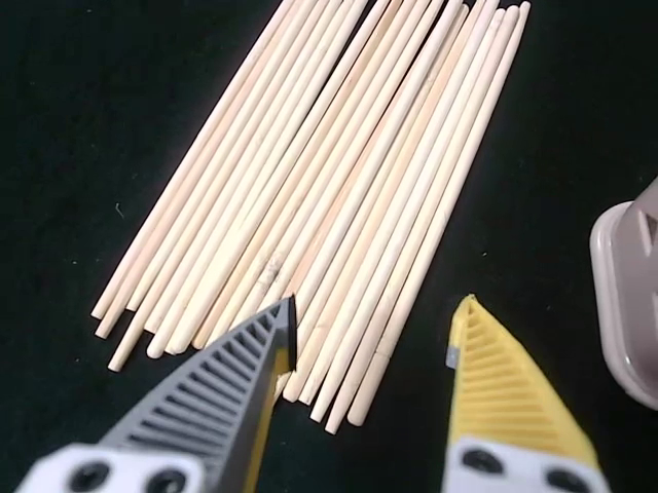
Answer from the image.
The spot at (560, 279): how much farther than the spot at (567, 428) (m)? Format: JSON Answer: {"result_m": 0.083}
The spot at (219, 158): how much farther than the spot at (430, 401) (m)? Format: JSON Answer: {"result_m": 0.038}
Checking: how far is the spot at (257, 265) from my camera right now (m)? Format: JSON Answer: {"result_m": 0.173}
